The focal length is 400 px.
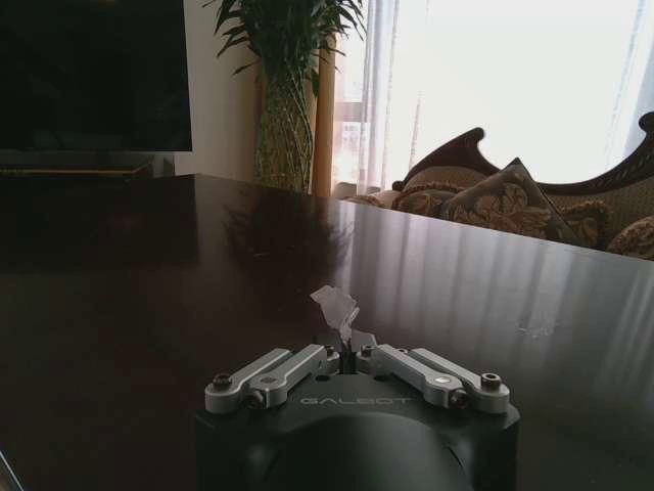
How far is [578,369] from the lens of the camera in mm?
200

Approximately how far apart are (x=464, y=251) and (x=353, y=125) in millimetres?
2403

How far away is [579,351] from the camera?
0.217 metres

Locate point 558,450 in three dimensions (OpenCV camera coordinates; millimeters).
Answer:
(93, 80, 155)

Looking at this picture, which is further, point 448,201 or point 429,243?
point 448,201

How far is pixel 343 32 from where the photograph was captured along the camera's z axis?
6.667 feet

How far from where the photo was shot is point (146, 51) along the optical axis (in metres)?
2.024

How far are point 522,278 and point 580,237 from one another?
112.5 cm

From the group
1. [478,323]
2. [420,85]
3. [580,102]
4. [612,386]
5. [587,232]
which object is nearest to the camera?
[612,386]

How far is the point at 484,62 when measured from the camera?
80.53 inches

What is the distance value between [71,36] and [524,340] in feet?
7.865

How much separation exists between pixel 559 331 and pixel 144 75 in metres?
2.307

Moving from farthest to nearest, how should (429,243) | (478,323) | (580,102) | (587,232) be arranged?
(580,102), (587,232), (429,243), (478,323)

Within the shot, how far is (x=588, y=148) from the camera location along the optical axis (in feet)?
6.095

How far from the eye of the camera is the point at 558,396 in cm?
18.2

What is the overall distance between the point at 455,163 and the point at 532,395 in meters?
1.586

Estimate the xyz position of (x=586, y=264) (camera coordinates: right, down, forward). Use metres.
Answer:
(0.231, 0.014, 0.346)

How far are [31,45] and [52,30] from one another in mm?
123

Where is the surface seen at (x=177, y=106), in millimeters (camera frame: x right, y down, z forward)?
(-781, -764, 2148)

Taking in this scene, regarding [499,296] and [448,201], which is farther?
[448,201]

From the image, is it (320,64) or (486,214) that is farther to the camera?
(320,64)

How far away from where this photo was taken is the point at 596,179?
1.386 metres

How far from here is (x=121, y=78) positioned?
2027mm
